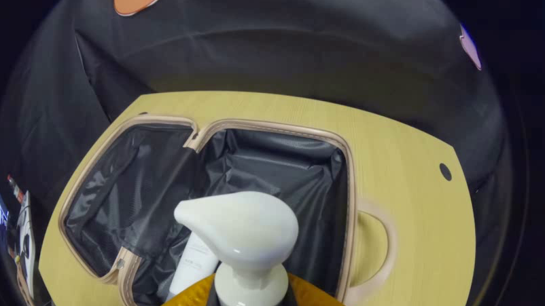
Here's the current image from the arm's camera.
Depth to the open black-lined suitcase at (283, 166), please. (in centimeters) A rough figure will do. 35 centimeters, roughly.
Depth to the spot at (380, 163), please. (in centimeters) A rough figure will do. 36 centimeters, roughly.
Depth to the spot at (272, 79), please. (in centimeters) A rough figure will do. 52 centimeters, roughly.
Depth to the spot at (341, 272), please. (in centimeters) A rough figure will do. 17 centimeters, roughly.
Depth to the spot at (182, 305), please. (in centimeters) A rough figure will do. 8 centimeters, roughly.
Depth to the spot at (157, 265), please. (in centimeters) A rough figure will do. 20 centimeters, roughly.
